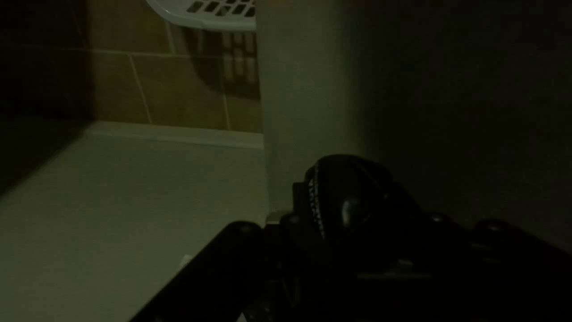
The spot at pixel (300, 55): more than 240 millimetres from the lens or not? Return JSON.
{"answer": false}
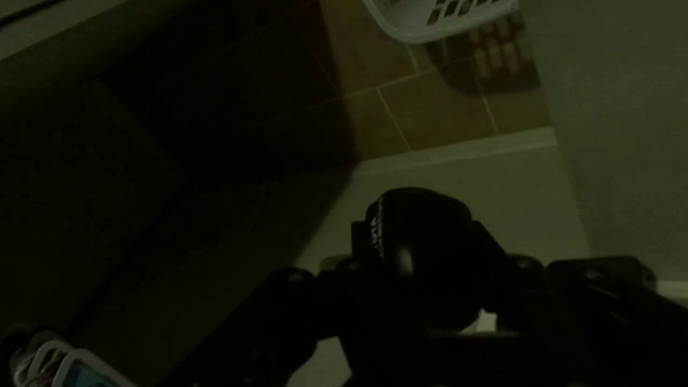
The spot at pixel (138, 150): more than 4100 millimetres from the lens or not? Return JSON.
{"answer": false}
